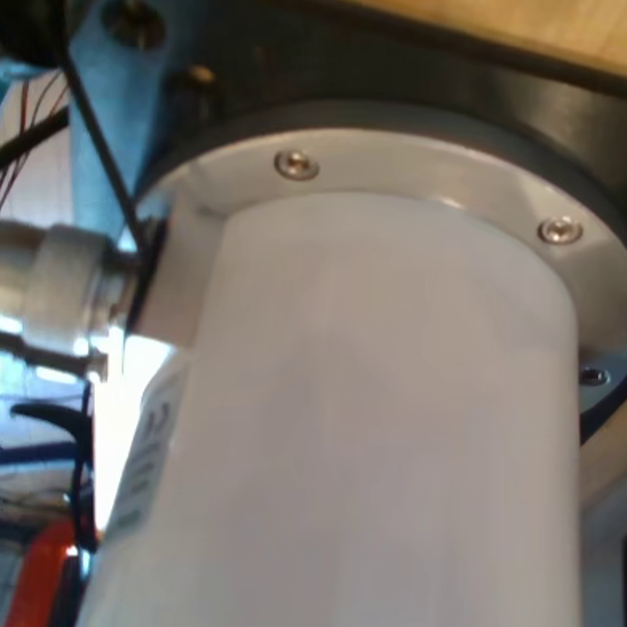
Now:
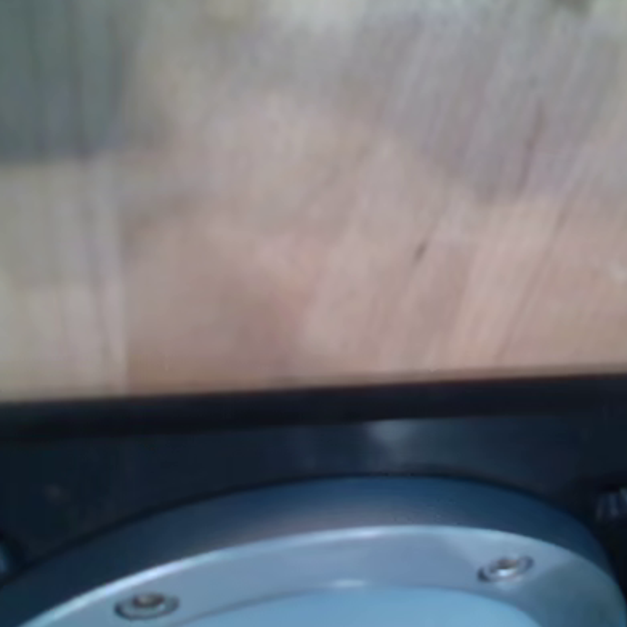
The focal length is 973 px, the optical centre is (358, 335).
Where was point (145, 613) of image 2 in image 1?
[293, 172]
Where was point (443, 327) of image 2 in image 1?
[567, 3]
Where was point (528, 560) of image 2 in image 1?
[579, 228]
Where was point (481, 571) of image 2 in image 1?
[541, 228]
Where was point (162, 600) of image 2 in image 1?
[308, 164]
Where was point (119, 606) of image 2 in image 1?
[278, 158]
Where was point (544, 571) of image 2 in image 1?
[589, 244]
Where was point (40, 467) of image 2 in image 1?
[255, 26]
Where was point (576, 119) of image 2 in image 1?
out of view
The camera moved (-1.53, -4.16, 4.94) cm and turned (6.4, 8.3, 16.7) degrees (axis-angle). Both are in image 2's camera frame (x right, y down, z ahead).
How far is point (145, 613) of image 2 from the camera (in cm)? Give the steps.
Same point in image 1: (293, 172)
Lens distortion: small
Without the rotation = (293, 172) rotated by (-6.4, -8.3, -16.7) degrees = (123, 325)
Disparity in y = 325 - 613 = -288 px
Pixels from centre = 325 - 335 = -10 px
Depth = (focal length * move down - pixels from centre * move ahead) / disparity = (973 * (-4.16) - (-10) * 4.94) / (-288) = (-4047.68 - (-49.4)) / (-288) = -3998.28 / (-288) = 13.9 cm
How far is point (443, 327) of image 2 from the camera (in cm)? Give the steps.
Same point in image 1: (567, 3)
Lens distortion: small
Without the rotation = (567, 3) rotated by (-6.4, -8.3, -16.7) degrees = (337, 99)
Disparity in y = 99 - 327 = -228 px
Pixels from centre = 99 - 335 = -236 px
Depth = (focal length * move down - pixels from centre * move ahead) / disparity = (973 * (-4.16) - (-236) * 4.94) / (-228) = (-4047.68 - (-1165.84)) / (-228) = -2881.84 / (-228) = 12.6 cm
